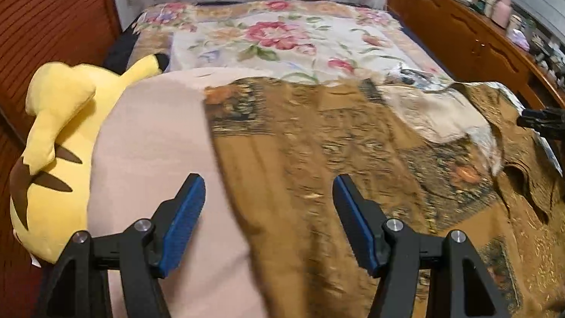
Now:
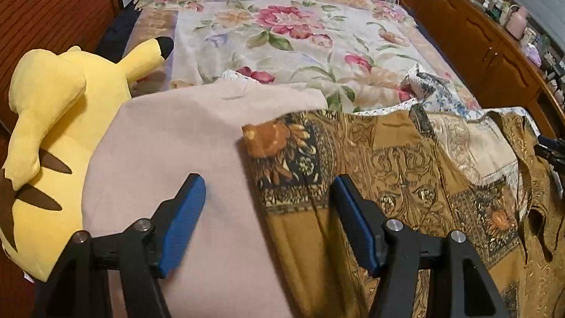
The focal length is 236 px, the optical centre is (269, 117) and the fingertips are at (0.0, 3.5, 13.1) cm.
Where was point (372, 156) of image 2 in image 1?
[317, 115]
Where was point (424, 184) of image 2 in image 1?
[371, 138]
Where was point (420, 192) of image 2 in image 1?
[367, 144]
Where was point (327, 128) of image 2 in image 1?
[269, 89]
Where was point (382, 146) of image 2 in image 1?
[327, 108]
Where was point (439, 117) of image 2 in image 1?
[390, 87]
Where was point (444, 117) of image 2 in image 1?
[395, 87]
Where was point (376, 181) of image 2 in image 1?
[319, 132]
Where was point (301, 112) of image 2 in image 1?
[248, 78]
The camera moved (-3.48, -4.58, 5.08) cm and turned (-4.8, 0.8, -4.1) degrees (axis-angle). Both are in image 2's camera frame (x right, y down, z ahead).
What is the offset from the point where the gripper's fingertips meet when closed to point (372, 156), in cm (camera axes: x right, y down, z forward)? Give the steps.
Match in image 1: (317, 115)
Lens distortion: too large to triangulate
Depth ≈ 16.0 cm
Right of the camera ≈ 7.6 cm
Down from the camera ≈ 2.9 cm
Offset = (right, down, depth) - fingertips = (7.6, 2.9, 16.0) - (0.0, 3.5, 13.1) = (7.6, -0.6, 2.9) cm
Would closing now pinch that exact spot? no
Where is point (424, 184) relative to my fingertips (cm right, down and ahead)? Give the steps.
Match in image 1: (371, 138)
Lens distortion: too large to triangulate
Depth ≈ 15.5 cm
Right of the camera ≈ 12.6 cm
Down from the camera ≈ 5.5 cm
Offset = (right, down, depth) - fingertips = (12.6, 5.5, 15.5) - (0.0, 3.5, 13.1) = (12.6, 2.0, 2.4) cm
Would closing now pinch that exact spot? no
